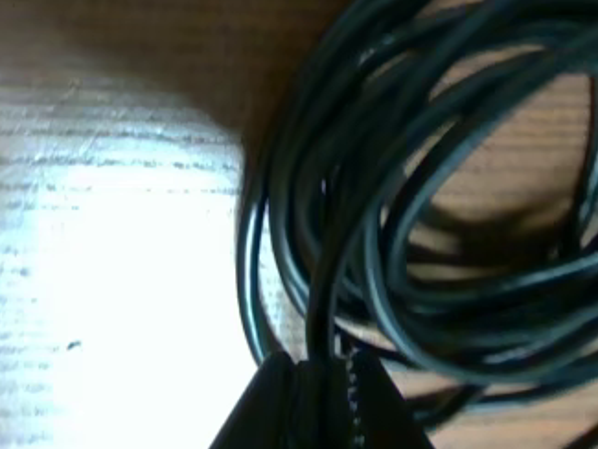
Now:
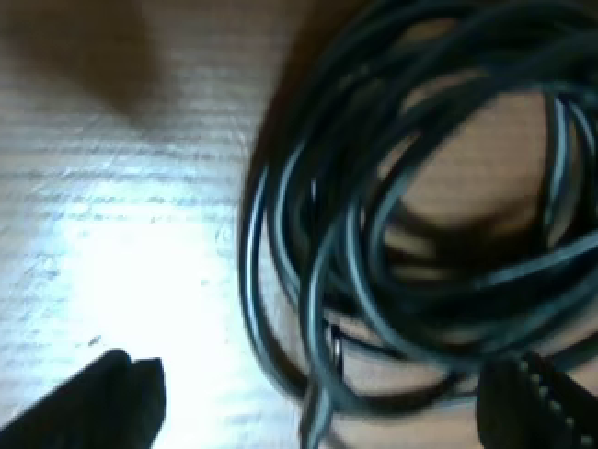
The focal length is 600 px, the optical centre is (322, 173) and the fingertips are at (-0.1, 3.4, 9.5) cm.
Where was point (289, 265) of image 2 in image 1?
[294, 268]
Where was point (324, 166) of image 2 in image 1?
[339, 156]
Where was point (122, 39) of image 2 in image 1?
[97, 0]
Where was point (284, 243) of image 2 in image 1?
[288, 243]
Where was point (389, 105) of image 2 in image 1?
[420, 84]
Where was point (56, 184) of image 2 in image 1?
[25, 170]
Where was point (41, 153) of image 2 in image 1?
[7, 135]
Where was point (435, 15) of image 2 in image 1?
out of view
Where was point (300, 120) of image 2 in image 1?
[311, 99]
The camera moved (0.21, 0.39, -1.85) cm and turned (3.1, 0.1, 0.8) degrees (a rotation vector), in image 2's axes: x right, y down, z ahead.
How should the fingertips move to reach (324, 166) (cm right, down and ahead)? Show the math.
Match in image 1: (339, 156)
Lens distortion: small
With the camera's turn undone = (339, 156) rotated by (-3.1, -0.1, -0.8) degrees = (338, 188)
Parallax in y = 188 - 166 = 22 px
Pixels from centre = 188 - 173 = 15 px
Depth = (focal length * move down - pixels from centre * move ahead) / parallax = (600 * 0.39 - 15 * (-1.85)) / 22 = (234 - (-27.75)) / 22 = 261.75 / 22 = 11.9 cm
Right of the camera = (x - centre x) * depth / focal length = (324 - 322) * 11.9 / 600 = 0.0 cm
Down from the camera = (y - centre y) * depth / focal length = (166 - 173) * 11.9 / 600 = -0.1 cm
Offset = (right, down, depth) - fingertips = (0.0, -0.1, 11.9) - (-0.1, 3.4, 9.5) = (0.1, -3.5, 2.4) cm
Is that point where the fingertips would close? no
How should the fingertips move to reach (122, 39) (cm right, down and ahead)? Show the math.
Match in image 1: (97, 0)
Lens distortion: small
With the camera's turn undone = (97, 0) rotated by (-3.1, -0.1, -0.8) degrees = (97, 38)
Parallax in x = 97 - 122 = -25 px
Pixels from centre = 97 - 322 = -225 px
Depth = (focal length * move right - pixels from centre * move ahead) / parallax = (600 * 0.21 - (-225) * (-1.85)) / (-25) = (126 - 416.25) / (-25) = -290.25 / (-25) = 11.6 cm
Right of the camera = (x - centre x) * depth / focal length = (122 - 322) * 11.6 / 600 = -3.9 cm
Down from the camera = (y - centre y) * depth / focal length = (39 - 173) * 11.6 / 600 = -2.6 cm
Offset = (right, down, depth) - fingertips = (-3.9, -2.6, 11.6) - (-0.1, 3.4, 9.5) = (-3.8, -6.0, 2.1) cm
Is that point where the fingertips would close? no
